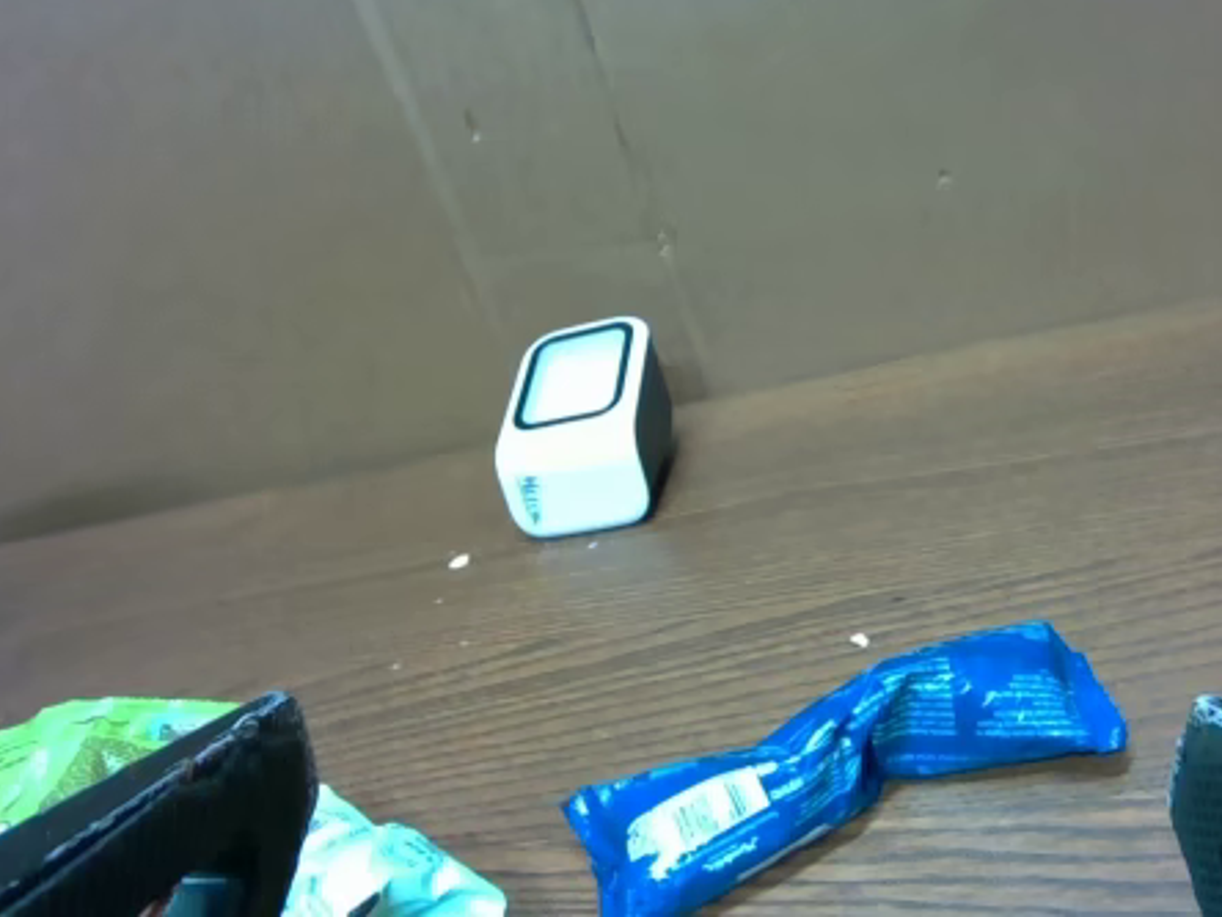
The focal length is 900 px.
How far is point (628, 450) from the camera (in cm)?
51.1
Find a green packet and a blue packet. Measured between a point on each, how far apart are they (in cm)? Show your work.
Green packet: pixel (375, 871), depth ≈ 27.8 cm
Blue packet: pixel (981, 700), depth ≈ 29.9 cm
Offset across the image ≈ 20.1 cm
Depth offset = 29.9 - 27.8 = 2.1 cm
Straight-line distance = √(offset across the image² + depth offset²) = √(20.1² + 2.1²) = 20.2 cm
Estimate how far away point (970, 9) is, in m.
0.525
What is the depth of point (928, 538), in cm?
43.6
